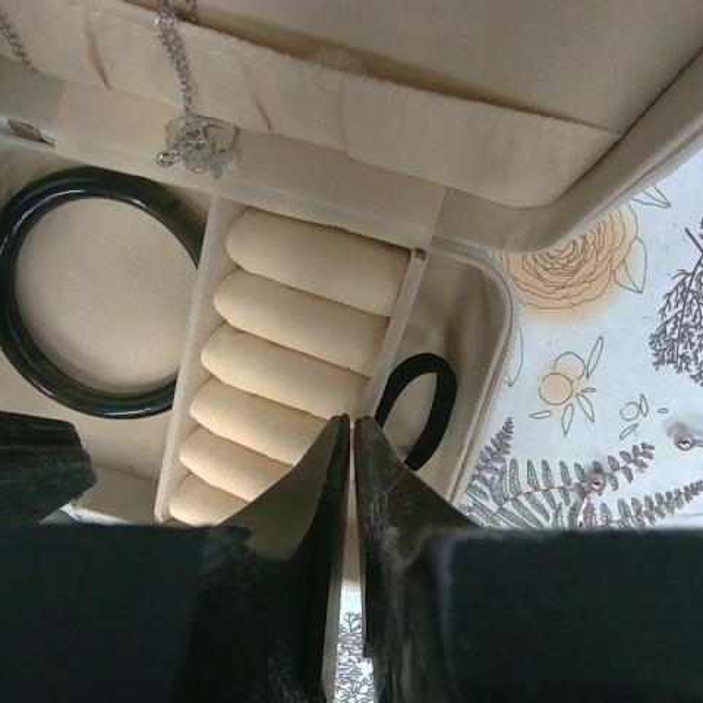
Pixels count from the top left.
Does the extended centerline of the gripper come within 4 cm of the beige jewelry box at (443, 131)? Answer yes or no. no
Moving forward 6.7 cm along where it's aimed, does the hand stay short of the beige jewelry box at (443, 131)? Answer yes or no. no
What's the approach distance from the fingertips to the floral table cover at (667, 321)? 3.5 cm
By how much, and which way, is the floral table cover at (667, 321) off to the side of the gripper? right: 9.3 cm
